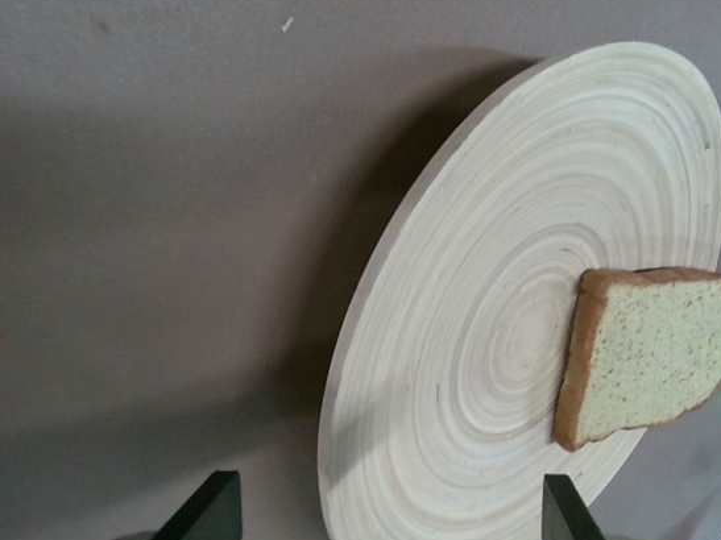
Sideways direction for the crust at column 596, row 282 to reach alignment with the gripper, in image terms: left.
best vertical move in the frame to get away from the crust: down
